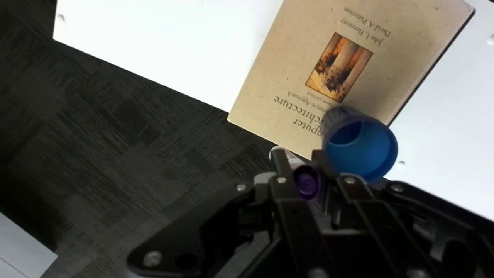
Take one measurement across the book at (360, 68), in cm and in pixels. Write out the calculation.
True size ≈ 18.8 cm
Opposite edges: (272, 25), (411, 93)
Apparent size = √((411 − 272)² + (93 − 25)²) = 155 px
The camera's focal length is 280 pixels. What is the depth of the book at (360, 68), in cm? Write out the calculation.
Distance from the camera = focal length × true size / apparent size = 280 × 18.8 / 155 = 34.0 cm
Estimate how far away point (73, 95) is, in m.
1.141
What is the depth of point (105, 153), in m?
1.234
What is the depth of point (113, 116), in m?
1.164
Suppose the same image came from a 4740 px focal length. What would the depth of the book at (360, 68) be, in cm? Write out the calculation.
Distance from the camera = focal length × true size / apparent size = 4740 × 18.8 / 155 = 574.9 cm
